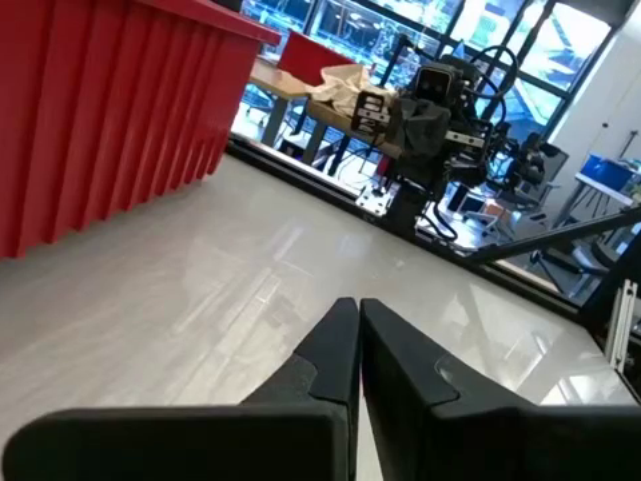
How far from the camera would you say the spot at (222, 75) is in cm? Just the number. Answer: 49.0
How far into the scene is the spot at (574, 348), counting from the camera in cm? Just the number. Answer: 64.1
Given the spot at (618, 165) and the spot at (64, 147), return the one farther from the camera. Answer: spot at (618, 165)
Find the distance between the spot at (222, 75) and the spot at (574, 348). (in cm) Just the number. Answer: 62.0
Compute the norm of the vector from the spot at (456, 68) to the spot at (618, 165). (in cm) Just the number. Answer: 354.8
Tell me the distance from the camera to the spot at (330, 207). (in cm) Just the number. Answer: 77.4
what's the real distance the spot at (64, 147) to the spot at (119, 148)
(in cm) Just the number. Answer: 6.8
what is distance of the spot at (119, 148) to the camera
(in cm) Just the number. Answer: 36.4
